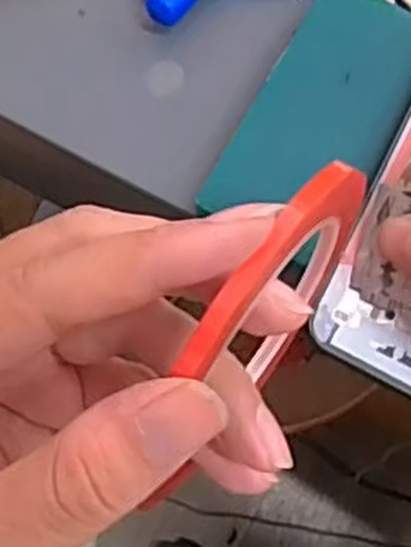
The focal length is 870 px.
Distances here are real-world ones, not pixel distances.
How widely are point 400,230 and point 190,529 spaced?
0.783m

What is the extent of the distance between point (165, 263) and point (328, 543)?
87.6cm

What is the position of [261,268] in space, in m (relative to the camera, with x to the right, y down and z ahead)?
(0.013, -0.001, 0.200)

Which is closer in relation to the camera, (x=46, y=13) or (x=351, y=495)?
(x=46, y=13)

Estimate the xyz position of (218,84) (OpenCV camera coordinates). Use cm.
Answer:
(0.5, -7.4, 33.7)

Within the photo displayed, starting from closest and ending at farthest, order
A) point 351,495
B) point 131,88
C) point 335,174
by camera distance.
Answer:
point 335,174 → point 131,88 → point 351,495

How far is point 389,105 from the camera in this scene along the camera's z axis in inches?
12.64

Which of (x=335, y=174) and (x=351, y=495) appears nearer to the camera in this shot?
(x=335, y=174)

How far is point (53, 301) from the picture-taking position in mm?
193

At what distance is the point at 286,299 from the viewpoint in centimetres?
21.5

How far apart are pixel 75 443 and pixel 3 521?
2.3 centimetres

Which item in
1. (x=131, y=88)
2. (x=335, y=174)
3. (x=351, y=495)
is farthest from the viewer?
(x=351, y=495)

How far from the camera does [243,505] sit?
1.010m

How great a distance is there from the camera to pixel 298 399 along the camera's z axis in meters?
0.700

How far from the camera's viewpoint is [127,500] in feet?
0.629

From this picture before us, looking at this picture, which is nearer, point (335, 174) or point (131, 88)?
point (335, 174)

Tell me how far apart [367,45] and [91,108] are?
109 mm

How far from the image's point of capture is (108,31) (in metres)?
0.343

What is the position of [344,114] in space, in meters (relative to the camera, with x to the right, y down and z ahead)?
(0.051, -0.059, 0.322)

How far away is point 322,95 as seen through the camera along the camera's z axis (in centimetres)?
32.3

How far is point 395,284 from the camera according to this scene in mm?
296

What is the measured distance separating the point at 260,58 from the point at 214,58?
0.018 metres

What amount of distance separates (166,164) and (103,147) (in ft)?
0.084
